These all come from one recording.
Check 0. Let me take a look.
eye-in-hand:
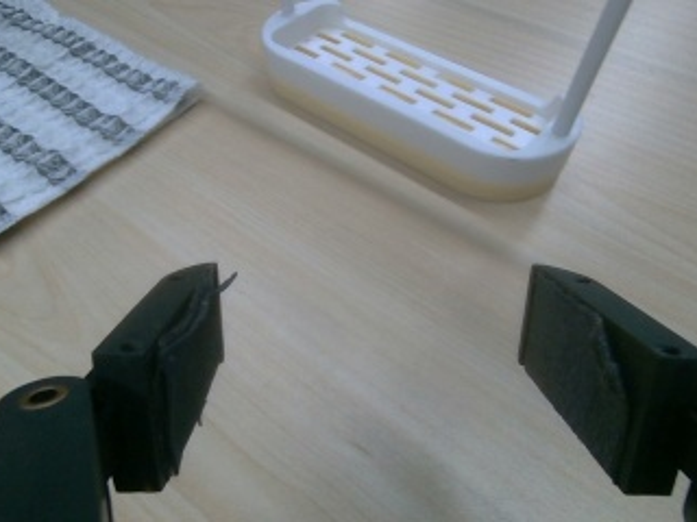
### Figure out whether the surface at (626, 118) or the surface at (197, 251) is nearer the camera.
The surface at (197, 251)

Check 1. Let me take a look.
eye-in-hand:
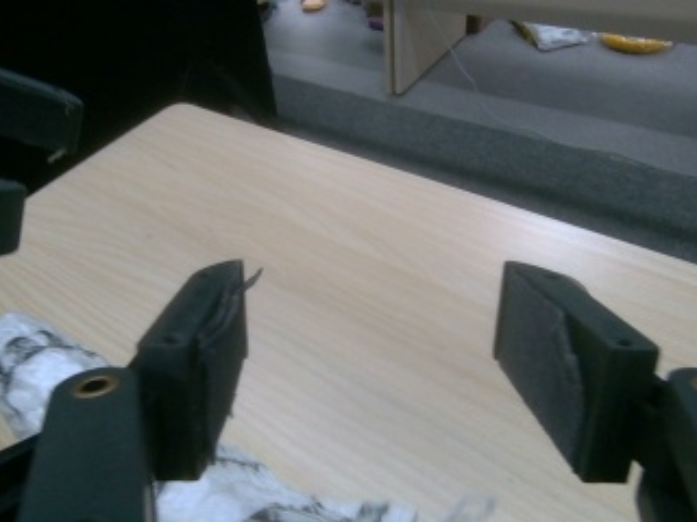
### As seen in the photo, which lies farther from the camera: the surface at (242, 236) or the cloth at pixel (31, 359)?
The surface at (242, 236)

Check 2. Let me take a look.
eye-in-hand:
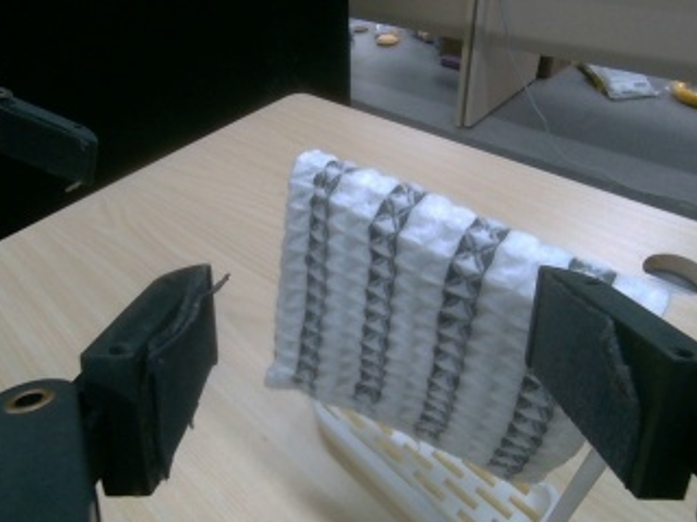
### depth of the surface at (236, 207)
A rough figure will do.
51 centimetres

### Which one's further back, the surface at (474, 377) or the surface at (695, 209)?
The surface at (695, 209)

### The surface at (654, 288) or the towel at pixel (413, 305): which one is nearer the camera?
The surface at (654, 288)

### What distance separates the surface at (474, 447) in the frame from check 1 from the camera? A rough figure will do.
31 centimetres

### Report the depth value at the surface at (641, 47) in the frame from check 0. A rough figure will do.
28 centimetres

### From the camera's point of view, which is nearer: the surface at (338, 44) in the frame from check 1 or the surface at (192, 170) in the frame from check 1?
The surface at (192, 170) in the frame from check 1

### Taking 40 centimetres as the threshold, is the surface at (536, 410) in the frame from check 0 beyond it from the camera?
No

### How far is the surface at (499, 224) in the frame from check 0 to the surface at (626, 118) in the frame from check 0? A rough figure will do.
11 centimetres

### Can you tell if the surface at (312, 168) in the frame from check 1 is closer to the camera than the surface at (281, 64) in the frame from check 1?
Yes

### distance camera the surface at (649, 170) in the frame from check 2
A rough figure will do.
159 centimetres

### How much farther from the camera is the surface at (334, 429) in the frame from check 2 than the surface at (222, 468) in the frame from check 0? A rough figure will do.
15 centimetres

